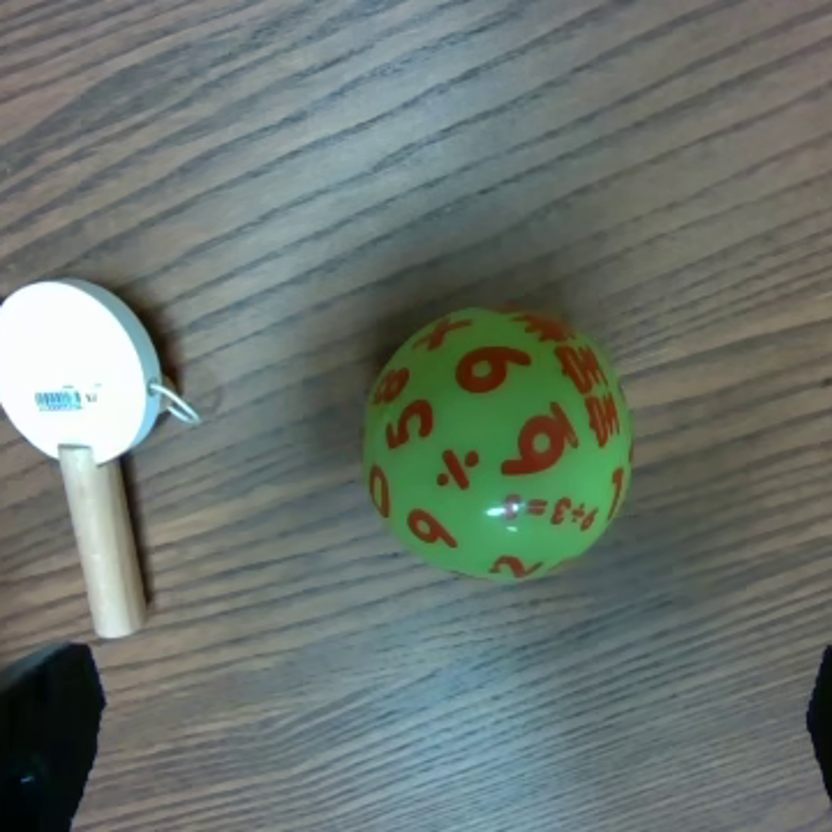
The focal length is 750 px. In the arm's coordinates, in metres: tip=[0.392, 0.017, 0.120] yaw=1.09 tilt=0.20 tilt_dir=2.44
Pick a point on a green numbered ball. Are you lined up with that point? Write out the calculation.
Green numbered ball: at (500, 417)
Going straight down, the gripper lands at: (431, 508)
Offset right in the image ≈ 0.014 m
Offset up in the image ≈ 0.019 m
Image right, in the arm's axes = (cos(yaw), sin(yaw)) = (cos(1.09), sin(1.09)) = (0.462, 0.887)
Image up, in the arm's axes = (-sin(yaw), cos(yaw)) = (-0.887, 0.462)
Move = offset right × image right + offset up × image up = 0.014 × (0.462, 0.887) + 0.019 × (-0.887, 0.462) = (-0.010, 0.021) m
New position = tip + move = (0.392, 0.017) + (-0.010, 0.021) = (0.382, 0.038) m
Length of the move = √((-0.010)² + 0.021²) = 0.023 m
Lined up (within 0.02 m)? 0.023 ≥ 0.02, so no
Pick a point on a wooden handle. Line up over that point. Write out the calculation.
Wooden handle: at (93, 481)
Going straight down, the gripper lands at: (431, 508)
Offset right in the image ≈ -0.092 m
Offset up in the image ≈ -0.012 m, after correcting for the viewing angle (in raw pixels, the point is above the landing spot)
Image right, in the arm's axes = (cos(yaw), sin(yaw)) = (cos(1.09), sin(1.09)) = (0.462, 0.887)
Image up, in the arm's axes = (-sin(yaw), cos(yaw)) = (-0.887, 0.462)
Move = offset right × image right + offset up × image up = -0.092 × (0.462, 0.887) + (-0.012) × (-0.887, 0.462) = (-0.032, -0.087) m
New position = tip + move = (0.392, 0.017) + (-0.032, -0.087) = (0.360, -0.070) m
Length of the move = √((-0.032)² + (-0.087)²) = 0.093 m
Lined up before the move (within 0.02 m)? 0.093 ≥ 0.02, so no
